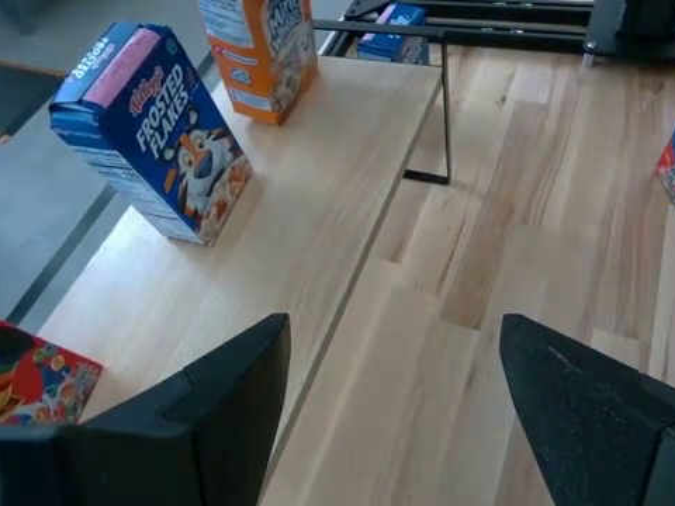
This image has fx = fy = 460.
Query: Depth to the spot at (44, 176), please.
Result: 204.6 centimetres
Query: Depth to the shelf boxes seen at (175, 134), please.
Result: 27.0 centimetres
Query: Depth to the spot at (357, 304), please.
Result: 43.8 centimetres
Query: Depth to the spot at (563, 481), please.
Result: 7.8 centimetres
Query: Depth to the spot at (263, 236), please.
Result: 31.7 centimetres
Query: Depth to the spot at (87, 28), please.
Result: 266.1 centimetres
